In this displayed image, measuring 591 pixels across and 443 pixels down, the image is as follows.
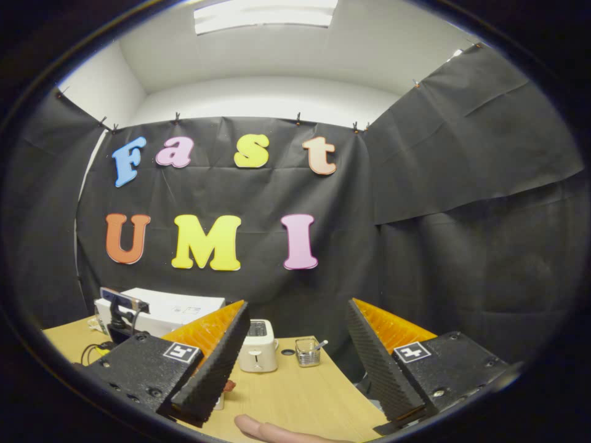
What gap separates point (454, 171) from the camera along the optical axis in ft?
1.637

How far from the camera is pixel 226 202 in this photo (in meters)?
0.969

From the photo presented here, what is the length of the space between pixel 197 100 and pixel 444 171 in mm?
1654

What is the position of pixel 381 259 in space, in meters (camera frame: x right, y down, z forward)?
(0.452, 0.222, 0.940)

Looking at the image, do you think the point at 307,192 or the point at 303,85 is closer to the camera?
the point at 307,192

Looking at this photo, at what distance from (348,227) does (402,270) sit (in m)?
0.382

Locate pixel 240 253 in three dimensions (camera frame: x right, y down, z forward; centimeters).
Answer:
(-26.6, 17.3, 91.0)

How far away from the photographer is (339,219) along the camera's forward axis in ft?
3.380

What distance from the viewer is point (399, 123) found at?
78.9cm

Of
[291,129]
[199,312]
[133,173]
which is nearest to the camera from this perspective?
[199,312]

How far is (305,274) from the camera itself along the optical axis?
0.938 m

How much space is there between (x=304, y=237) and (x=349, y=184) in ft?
1.444

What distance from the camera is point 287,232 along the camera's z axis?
969mm

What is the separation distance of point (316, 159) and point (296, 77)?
119.3 centimetres

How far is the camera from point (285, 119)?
1.145m

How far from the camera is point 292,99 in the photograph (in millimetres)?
1280

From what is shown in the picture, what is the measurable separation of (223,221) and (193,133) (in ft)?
2.252

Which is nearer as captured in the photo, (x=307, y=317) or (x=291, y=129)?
(x=307, y=317)

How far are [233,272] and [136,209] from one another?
2.176ft

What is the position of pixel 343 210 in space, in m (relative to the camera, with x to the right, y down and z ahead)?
(0.259, -0.067, 1.043)

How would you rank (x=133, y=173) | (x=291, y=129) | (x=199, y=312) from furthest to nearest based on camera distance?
1. (x=291, y=129)
2. (x=133, y=173)
3. (x=199, y=312)

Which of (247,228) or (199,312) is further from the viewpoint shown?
(247,228)

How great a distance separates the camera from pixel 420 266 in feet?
2.197
